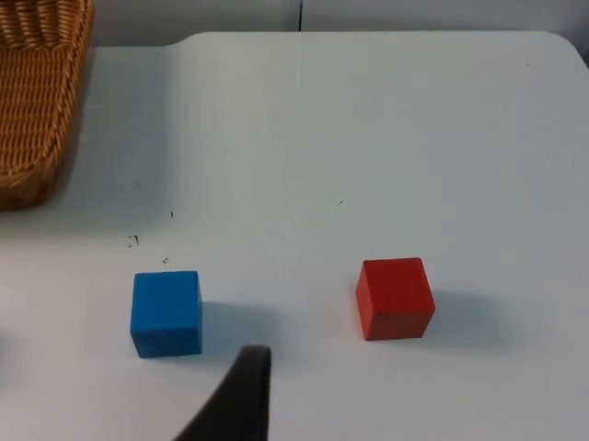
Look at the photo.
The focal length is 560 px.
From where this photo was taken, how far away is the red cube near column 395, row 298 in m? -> 0.431 metres.
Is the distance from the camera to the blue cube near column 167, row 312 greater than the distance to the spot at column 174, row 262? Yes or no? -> No.
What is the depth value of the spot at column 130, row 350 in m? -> 0.451 metres.
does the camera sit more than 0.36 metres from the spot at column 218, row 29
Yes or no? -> Yes.
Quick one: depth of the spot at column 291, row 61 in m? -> 0.687 metres.
